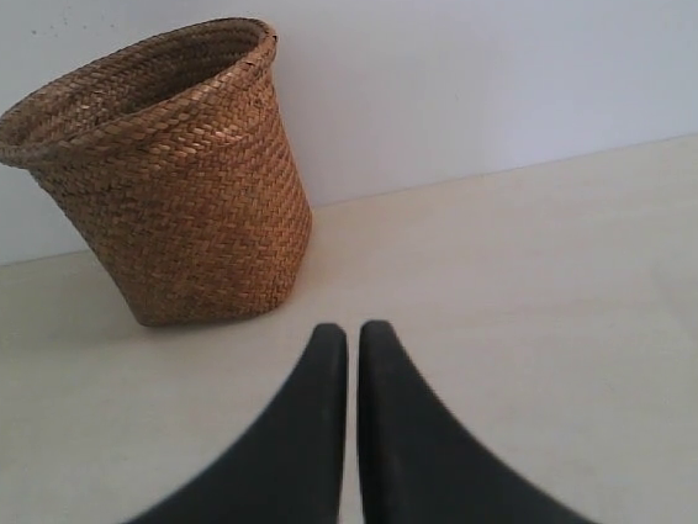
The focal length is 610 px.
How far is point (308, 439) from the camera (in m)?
0.08
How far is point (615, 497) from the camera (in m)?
0.35
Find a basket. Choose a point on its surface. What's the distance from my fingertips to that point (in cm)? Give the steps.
Where the fingertips would meet: at (352, 365), depth: about 12.0 cm
Basket: at (157, 147), depth: about 47.4 cm
Ahead = object depth - fingertip depth = 47.4 - 12.0 = 35.4 cm
Right of the fingertips: about -15.3 cm
Down from the fingertips: about -7.6 cm
Total distance = sqrt(ahead^2 + right^2 + down^2) = sqrt(35.4^2 + (-15.3)^2 + (-7.6)^2) = 39.3 cm
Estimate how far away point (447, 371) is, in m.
0.47
